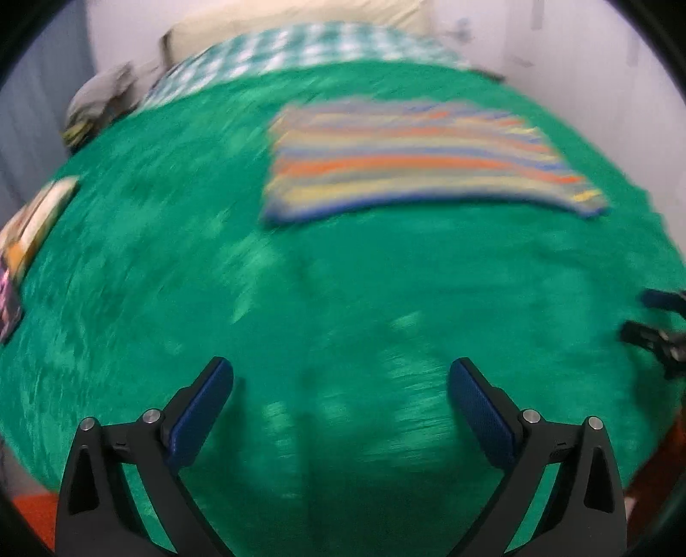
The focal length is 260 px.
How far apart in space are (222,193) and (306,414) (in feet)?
0.66

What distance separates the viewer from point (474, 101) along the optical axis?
37.8 centimetres

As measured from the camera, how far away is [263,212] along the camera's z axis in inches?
7.63

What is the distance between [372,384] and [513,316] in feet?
0.32

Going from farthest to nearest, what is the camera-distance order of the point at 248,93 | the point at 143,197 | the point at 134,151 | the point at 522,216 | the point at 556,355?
the point at 248,93, the point at 134,151, the point at 143,197, the point at 522,216, the point at 556,355

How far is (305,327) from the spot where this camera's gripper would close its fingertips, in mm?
23

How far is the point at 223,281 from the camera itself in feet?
0.52

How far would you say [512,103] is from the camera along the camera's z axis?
0.42 metres

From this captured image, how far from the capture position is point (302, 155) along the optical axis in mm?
228

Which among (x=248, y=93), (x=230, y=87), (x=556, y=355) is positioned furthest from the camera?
(x=230, y=87)

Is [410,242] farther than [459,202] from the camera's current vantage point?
No

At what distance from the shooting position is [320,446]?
0.339 ft

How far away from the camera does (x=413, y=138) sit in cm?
25.5

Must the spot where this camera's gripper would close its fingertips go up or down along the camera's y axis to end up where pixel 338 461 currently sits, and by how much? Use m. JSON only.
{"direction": "down", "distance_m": 0.045}

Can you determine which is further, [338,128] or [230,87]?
[230,87]

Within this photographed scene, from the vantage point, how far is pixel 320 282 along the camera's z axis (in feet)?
0.51

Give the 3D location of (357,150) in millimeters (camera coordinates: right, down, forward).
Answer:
(17, -130, 232)

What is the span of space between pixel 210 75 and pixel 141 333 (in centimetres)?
138.9

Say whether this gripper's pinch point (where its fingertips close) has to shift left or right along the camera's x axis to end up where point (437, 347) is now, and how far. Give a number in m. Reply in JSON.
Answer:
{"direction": "right", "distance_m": 0.052}

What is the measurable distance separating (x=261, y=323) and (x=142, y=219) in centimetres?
18.9

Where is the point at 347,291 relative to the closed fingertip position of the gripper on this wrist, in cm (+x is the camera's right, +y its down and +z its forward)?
(0.4, -3.0, 2.0)

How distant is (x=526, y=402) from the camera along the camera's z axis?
106 millimetres

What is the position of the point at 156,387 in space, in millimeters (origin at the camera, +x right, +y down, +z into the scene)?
(-106, 60, 116)

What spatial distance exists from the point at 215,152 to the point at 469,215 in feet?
0.94

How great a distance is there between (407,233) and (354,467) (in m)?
0.15

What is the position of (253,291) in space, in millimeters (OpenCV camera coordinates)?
(-52, 5, 153)
